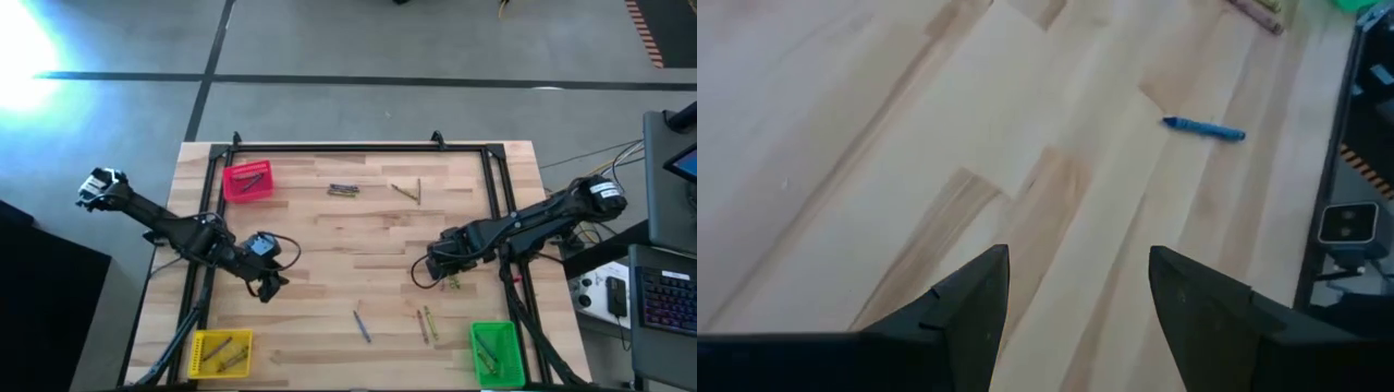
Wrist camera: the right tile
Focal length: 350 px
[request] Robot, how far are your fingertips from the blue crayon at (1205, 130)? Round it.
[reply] 26 centimetres.
